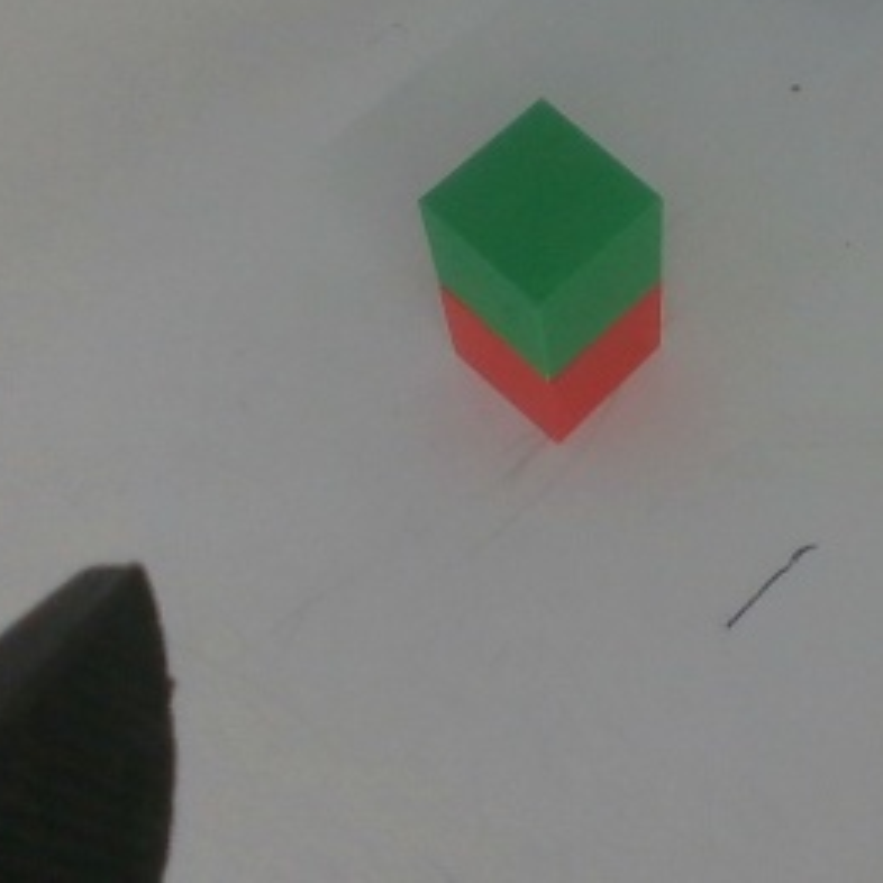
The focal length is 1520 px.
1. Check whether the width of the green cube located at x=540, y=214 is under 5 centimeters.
No.
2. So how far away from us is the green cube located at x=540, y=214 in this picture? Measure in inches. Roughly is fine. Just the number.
17
